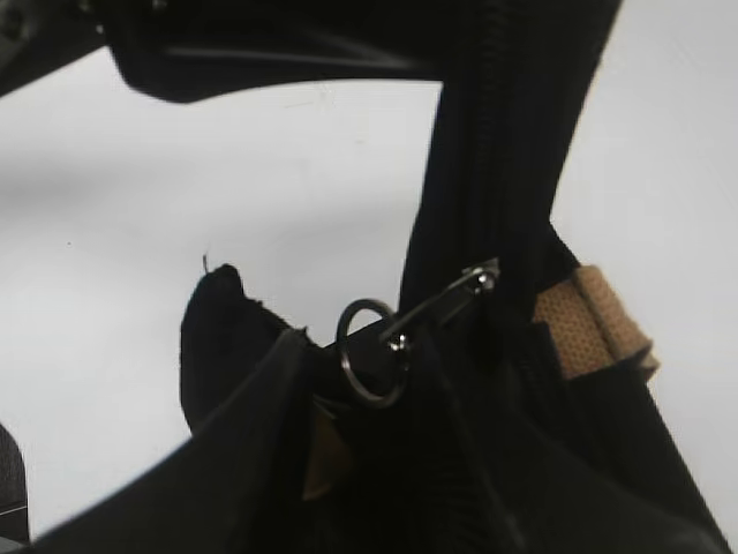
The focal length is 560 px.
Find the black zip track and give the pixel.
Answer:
[495,139]

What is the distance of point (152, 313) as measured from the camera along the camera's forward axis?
333 mm

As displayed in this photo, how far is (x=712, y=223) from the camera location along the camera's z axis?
38.8cm

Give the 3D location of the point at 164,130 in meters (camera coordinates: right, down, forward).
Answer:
(-0.137, -0.083, 0.376)

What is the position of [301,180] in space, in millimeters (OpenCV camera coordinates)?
(-46, -49, 370)

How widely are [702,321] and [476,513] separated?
0.351 meters

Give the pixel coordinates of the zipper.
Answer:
[444,306]

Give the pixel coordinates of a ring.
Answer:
(370,353)

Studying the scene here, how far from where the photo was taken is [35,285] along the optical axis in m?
0.334

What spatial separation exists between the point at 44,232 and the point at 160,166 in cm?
7.9

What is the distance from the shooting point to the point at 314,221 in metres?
0.362

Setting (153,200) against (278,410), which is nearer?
(278,410)

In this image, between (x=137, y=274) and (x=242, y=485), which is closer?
(x=242, y=485)

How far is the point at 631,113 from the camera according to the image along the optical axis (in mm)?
423

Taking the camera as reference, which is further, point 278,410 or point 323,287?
point 323,287

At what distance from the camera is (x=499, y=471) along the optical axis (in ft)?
0.231

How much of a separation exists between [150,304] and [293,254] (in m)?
0.088

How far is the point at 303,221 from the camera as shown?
1.184 feet

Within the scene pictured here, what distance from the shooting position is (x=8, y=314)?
326 millimetres

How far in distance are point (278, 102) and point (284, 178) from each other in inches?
2.39
